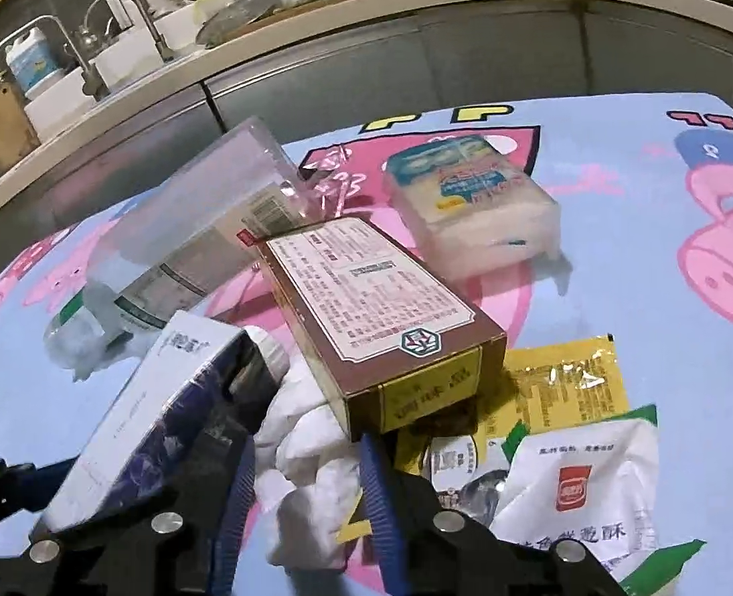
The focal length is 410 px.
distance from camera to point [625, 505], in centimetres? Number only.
9.1
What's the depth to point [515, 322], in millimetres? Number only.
172
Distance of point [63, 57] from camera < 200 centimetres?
yes
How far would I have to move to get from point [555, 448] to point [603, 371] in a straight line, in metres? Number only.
0.058
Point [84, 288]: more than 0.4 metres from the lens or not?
no
